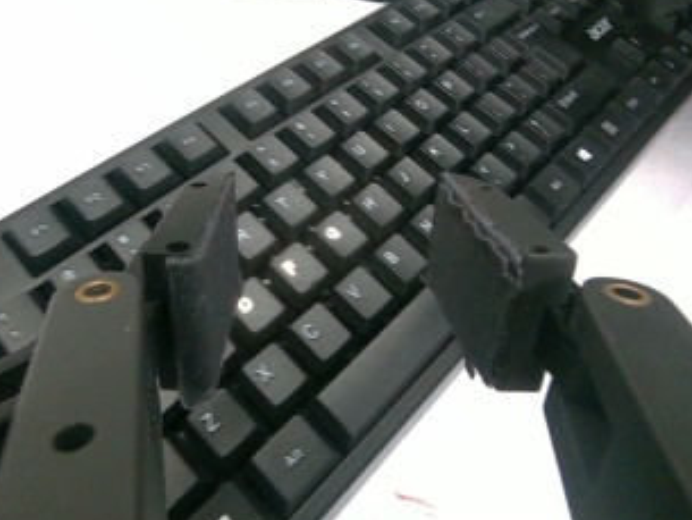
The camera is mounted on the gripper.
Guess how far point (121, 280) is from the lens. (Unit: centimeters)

About 7.7 centimeters

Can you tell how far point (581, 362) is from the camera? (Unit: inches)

About 3.0 inches

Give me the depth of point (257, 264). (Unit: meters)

About 0.153 meters

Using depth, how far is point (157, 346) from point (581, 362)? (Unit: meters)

About 0.068 meters

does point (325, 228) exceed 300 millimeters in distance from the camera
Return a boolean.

False

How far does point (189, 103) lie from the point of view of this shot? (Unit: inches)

About 8.0 inches

